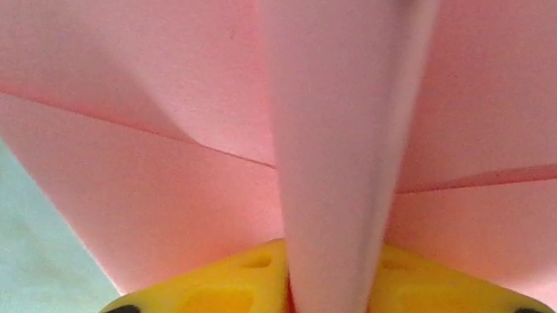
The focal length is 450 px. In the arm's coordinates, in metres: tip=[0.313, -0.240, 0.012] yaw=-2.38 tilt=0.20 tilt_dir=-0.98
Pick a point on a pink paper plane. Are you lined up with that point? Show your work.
Pink paper plane: at (343, 73)
Going straight down, the gripper lands at: (327, 261)
Gap right in the picture ~ 0.002 m
Gap up in the picture ~ 0.042 m
Picture right, in the arm's axes = (cos(yaw), sin(yaw)) = (cos(-2.38), sin(-2.38)) = (-0.724, -0.690)
Picture up, in the arm's axes = (-sin(yaw), cos(yaw)) = (0.690, -0.724)
Move = gap right * picture right + gap up * picture up = 0.002 * (-0.724, -0.690) + 0.042 * (0.690, -0.724) = (0.028, -0.032) m
Goal = tip + move = (0.313, -0.240) + (0.028, -0.032) = (0.341, -0.272) m
Length of the move = sqrt(0.028**2 + (-0.032)**2) = 0.043 m
Lined up (within 0.02 m)? 0.043 >= 0.02, so no
